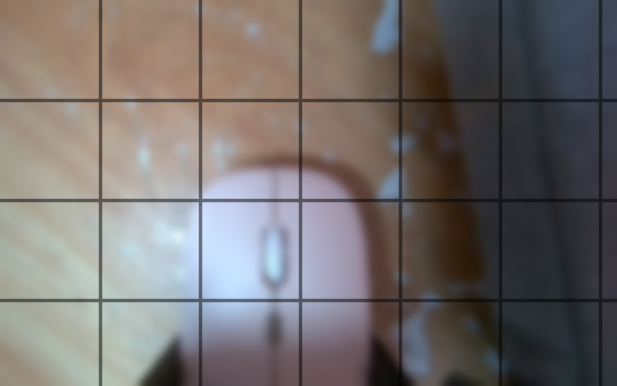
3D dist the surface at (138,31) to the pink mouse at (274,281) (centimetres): 9.6
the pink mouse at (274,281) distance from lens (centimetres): 7.3
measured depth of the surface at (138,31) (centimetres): 9.0
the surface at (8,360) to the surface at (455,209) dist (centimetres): 18.4
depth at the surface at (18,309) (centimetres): 9.0
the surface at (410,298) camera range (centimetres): 10.3
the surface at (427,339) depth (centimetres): 10.5
